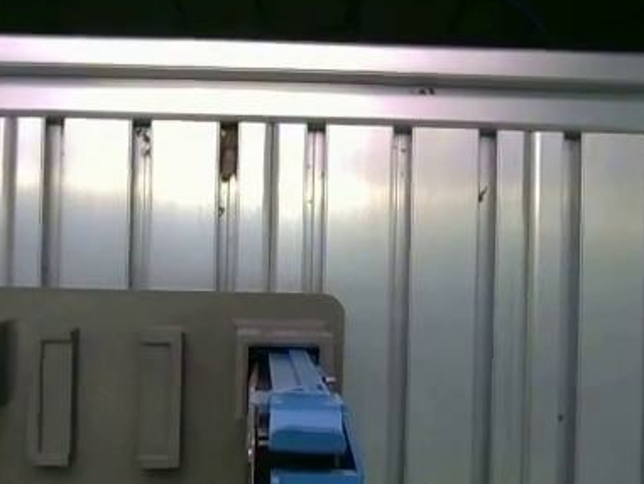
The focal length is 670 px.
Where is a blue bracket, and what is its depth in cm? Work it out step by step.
Location: (318, 479)
Edges: (270, 474), (361, 467)
Size in the image = √((361 - 270)² + (474 - 467)²) = 91 px
Actual size ≈ 2.1 cm
Distance = focal length × actual size / size in the image = 670 × 2.1 / 91 = 15.5 cm
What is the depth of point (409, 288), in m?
0.310
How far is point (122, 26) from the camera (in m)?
1.126
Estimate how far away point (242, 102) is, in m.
0.308
